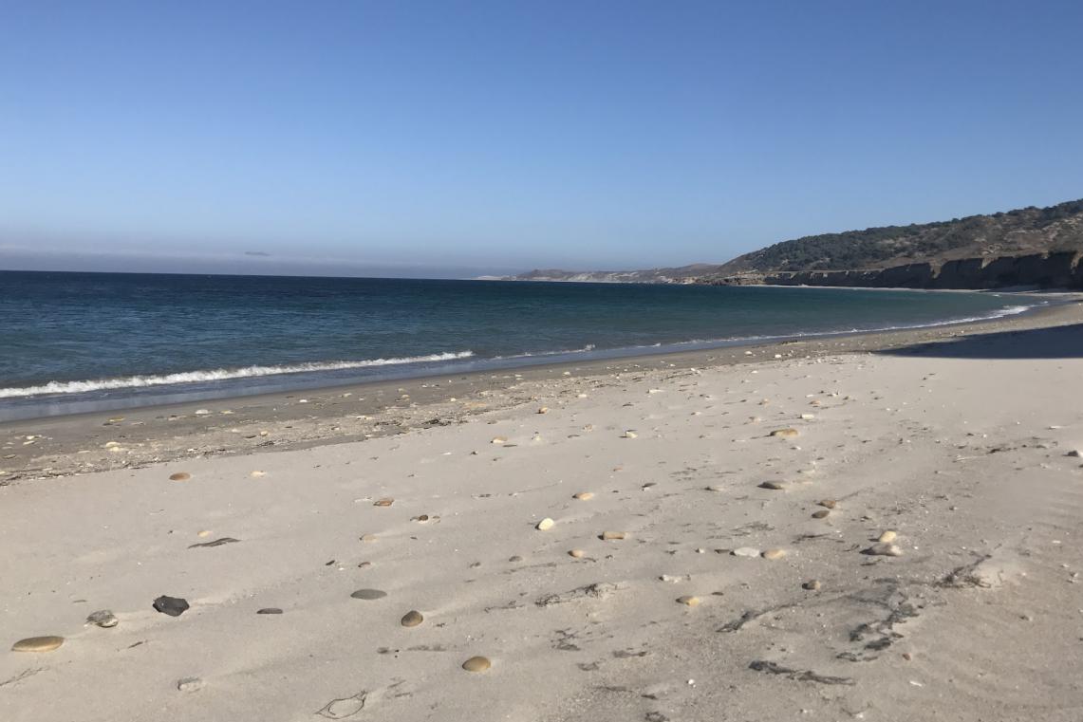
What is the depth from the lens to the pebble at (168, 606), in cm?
393.8
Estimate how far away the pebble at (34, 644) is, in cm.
349.8
